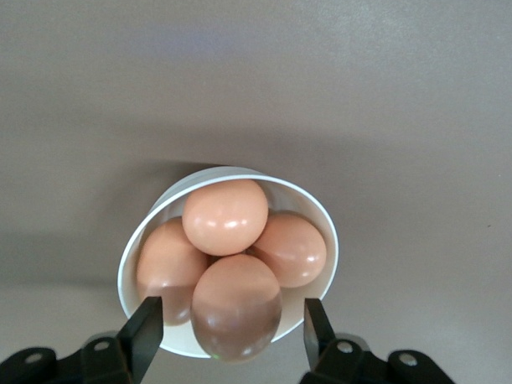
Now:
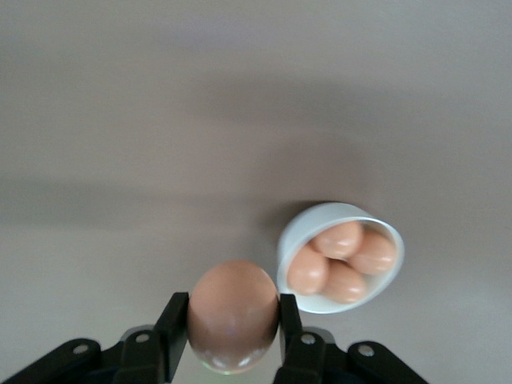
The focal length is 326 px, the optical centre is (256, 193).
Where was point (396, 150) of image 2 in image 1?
[329, 84]
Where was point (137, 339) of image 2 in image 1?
on the gripper
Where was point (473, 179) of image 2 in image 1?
[442, 147]
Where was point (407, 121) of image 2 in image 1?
[344, 32]
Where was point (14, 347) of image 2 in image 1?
out of view
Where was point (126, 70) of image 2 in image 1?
out of view
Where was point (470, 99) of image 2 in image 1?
[436, 10]
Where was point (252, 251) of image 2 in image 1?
[97, 248]
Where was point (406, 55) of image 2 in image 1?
out of view
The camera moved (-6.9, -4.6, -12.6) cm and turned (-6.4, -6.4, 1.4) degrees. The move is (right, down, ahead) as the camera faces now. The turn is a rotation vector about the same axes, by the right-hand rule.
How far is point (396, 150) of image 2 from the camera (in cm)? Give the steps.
Same point in image 1: (329, 84)
Lens distortion: small
Without the rotation = (329, 84) rotated by (6.4, 6.4, -1.4) degrees = (369, 35)
Shift in y = 35 - 150 = -115 px
Pixels from centre = 35 - 193 = -158 px
Depth = (focal length × move down - pixels from centre × move ahead) / shift = (326 × (-4.6) - (-158) × (-12.6)) / (-115) = (-1499.6 - 1990.8) / (-115) = -3490.4 / (-115) = 30.4 cm
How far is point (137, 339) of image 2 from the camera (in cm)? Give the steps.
Same point in image 1: it moves with the camera, so can't triangulate
Depth ≈ 11.4 cm
